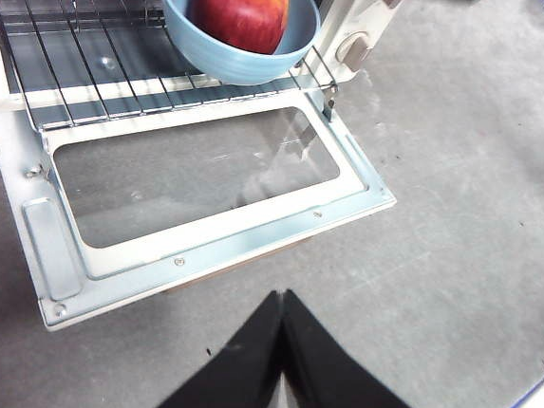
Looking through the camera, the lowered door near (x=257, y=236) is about 0.329 metres away.
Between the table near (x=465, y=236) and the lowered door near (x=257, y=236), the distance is 0.262 metres.
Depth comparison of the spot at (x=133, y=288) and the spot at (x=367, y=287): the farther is the spot at (x=367, y=287).
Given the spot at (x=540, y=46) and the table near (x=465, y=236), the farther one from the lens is the spot at (x=540, y=46).
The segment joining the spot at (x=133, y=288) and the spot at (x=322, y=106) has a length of 0.291 metres.
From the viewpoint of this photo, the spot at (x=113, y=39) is 0.388 metres away.
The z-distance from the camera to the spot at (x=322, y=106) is 0.473 metres.
